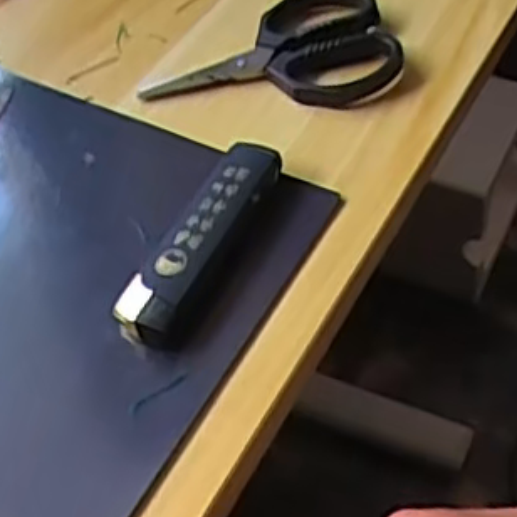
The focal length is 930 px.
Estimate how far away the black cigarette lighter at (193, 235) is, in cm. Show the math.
Edge pixels: (264, 147), (136, 340)
Actual span ~ 7.4 cm
Apparent span = sqrt((264 - 136)**2 + (340 - 147)**2) = 232 px
Distance = focal length * actual span / apparent span = 930 * 7.4 / 232 = 29.7 cm
